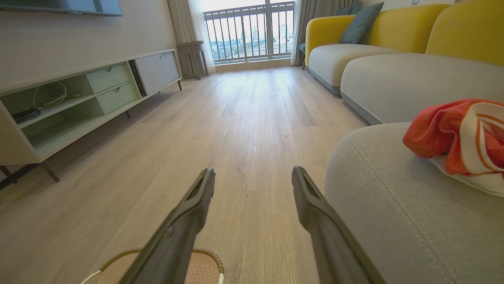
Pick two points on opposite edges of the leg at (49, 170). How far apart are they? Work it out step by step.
Actual size ≈ 14.1 cm
Opposite edges: (43, 161), (57, 182)
Size in the image = √((57 - 43)² + (182 - 161)²) = 25 px
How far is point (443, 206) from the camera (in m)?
0.240
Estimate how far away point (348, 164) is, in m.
0.417
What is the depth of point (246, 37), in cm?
386.5
